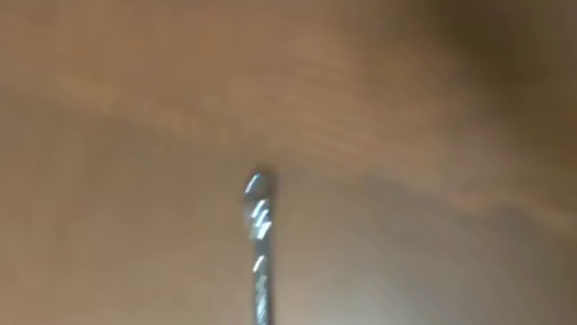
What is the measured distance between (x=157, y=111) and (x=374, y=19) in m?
0.150

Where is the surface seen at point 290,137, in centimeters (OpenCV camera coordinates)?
(0.0, -1.5, 34.3)

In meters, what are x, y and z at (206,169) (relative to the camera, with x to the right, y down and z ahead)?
(-0.054, 0.005, 0.353)

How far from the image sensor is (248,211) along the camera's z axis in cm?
34.4

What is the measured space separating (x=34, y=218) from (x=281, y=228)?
0.179 meters

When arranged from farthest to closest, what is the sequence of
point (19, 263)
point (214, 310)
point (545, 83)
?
point (19, 263), point (214, 310), point (545, 83)

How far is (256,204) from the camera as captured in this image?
1.126ft

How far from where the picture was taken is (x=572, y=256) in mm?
304

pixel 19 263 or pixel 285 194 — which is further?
pixel 19 263

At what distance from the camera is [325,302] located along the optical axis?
1.078ft

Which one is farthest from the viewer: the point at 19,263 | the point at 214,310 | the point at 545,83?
the point at 19,263

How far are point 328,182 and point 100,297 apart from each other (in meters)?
0.173

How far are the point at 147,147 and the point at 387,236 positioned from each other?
167 millimetres

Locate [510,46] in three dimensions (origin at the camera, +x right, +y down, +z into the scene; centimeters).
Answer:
(12.6, -6.5, 32.2)

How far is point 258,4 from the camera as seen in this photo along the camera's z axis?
35.7 cm

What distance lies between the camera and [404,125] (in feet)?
1.083

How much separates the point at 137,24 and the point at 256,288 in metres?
0.195

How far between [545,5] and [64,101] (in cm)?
31.1

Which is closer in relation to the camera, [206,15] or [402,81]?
[402,81]

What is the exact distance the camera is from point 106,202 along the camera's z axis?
0.365 meters

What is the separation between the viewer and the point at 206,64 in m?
0.360

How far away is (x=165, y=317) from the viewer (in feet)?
1.142

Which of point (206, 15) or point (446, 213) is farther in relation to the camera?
point (206, 15)
